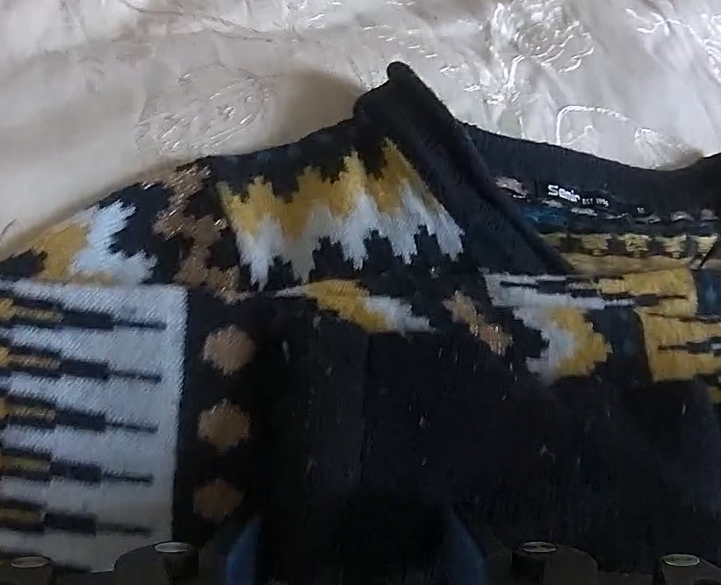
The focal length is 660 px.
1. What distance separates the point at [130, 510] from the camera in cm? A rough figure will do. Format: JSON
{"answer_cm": 14}
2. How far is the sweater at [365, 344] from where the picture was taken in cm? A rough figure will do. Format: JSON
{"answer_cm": 17}
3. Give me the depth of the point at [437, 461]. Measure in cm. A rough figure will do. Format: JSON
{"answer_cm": 16}
